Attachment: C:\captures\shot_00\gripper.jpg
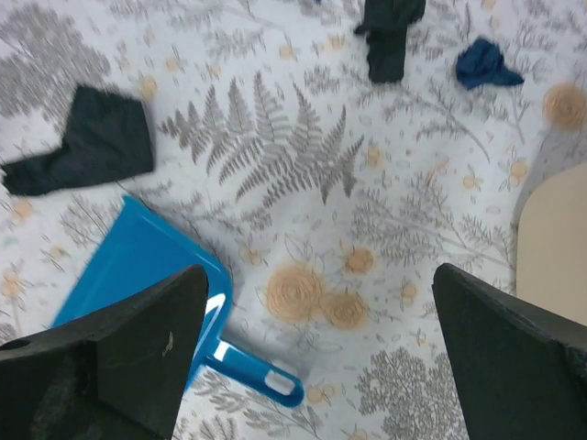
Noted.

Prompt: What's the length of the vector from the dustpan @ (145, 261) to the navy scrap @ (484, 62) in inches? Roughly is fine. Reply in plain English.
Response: The vector from the dustpan @ (145, 261) to the navy scrap @ (484, 62) has a length of 12 in.

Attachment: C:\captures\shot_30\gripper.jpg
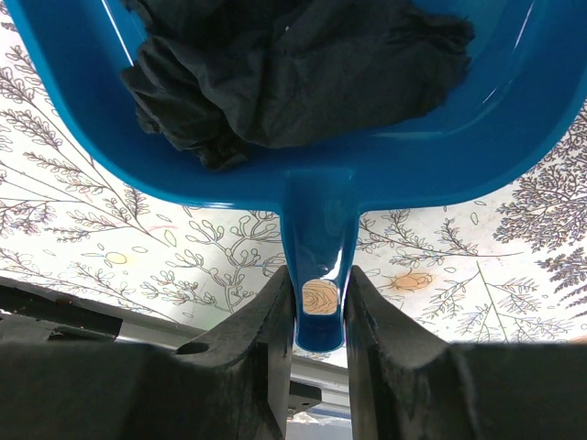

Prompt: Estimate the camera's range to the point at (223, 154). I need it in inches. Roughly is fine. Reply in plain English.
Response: Seen from the camera, the point at (223, 154) lies at a depth of 4 in.

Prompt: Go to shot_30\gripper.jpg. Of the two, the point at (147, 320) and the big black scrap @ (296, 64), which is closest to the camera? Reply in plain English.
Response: Comparing the point at (147, 320) and the big black scrap @ (296, 64), the smaller distance from the camera belongs to the big black scrap @ (296, 64).

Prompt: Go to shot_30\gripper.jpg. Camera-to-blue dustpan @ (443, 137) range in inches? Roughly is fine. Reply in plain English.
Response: The camera is separated from the blue dustpan @ (443, 137) by 4 in.

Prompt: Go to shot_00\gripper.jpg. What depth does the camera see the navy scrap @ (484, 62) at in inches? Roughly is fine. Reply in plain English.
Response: Looking through the camera, the navy scrap @ (484, 62) is about 12 in away.

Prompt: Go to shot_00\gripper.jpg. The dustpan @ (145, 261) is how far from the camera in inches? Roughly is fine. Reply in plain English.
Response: From where the picture was taken, the dustpan @ (145, 261) is about 12 in away.

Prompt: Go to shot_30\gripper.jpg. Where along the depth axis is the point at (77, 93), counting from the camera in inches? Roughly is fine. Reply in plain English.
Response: By my estimate, the point at (77, 93) is 4 in from the camera.

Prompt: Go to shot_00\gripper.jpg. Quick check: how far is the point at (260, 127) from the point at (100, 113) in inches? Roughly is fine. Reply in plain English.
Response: distance from the point at (260, 127) to the point at (100, 113) is roughly 5 in

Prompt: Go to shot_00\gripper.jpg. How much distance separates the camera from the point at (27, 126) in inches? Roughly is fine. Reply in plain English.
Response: The z-distance from the camera to the point at (27, 126) is 12 in.

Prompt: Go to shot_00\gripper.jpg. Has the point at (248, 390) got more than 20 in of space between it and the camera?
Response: no

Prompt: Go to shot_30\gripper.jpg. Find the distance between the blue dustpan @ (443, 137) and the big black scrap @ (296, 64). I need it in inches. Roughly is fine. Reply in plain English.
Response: The 3D distance between the blue dustpan @ (443, 137) and the big black scrap @ (296, 64) comes to 2 in.

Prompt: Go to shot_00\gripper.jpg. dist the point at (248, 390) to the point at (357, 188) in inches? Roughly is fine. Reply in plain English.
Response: From the point at (248, 390) to the point at (357, 188) it is 7 in.

